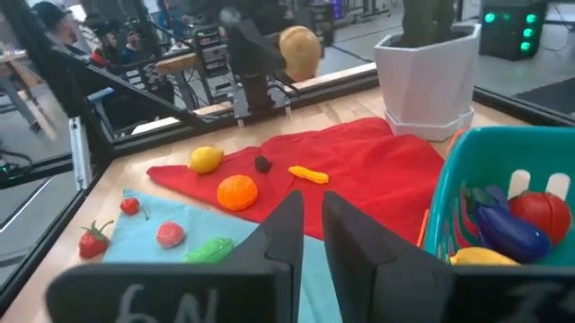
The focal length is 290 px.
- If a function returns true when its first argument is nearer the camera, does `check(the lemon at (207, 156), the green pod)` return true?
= no
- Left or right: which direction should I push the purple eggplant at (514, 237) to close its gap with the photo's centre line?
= left
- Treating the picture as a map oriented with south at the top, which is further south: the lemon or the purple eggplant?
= the lemon
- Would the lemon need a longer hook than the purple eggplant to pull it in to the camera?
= yes
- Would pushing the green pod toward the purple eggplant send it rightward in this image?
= yes
